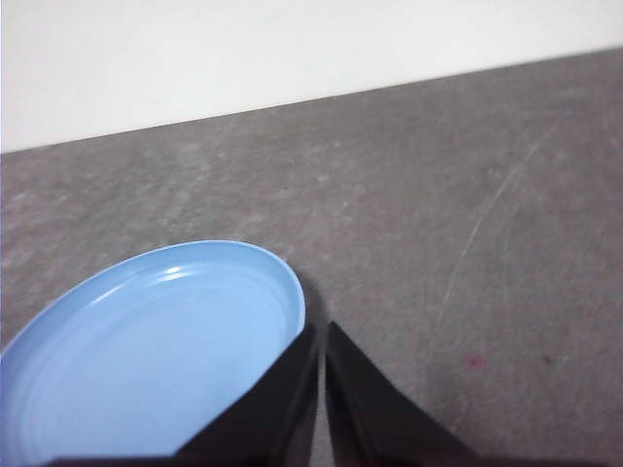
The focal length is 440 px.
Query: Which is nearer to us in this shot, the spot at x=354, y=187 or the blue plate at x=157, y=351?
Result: blue plate at x=157, y=351
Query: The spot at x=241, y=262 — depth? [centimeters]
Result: 33.5
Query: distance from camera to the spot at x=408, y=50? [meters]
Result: 0.654
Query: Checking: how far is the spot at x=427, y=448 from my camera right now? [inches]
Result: 2.7
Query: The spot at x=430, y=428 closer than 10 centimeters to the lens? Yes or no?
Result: Yes.
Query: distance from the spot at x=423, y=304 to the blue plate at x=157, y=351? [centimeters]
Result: 17.9
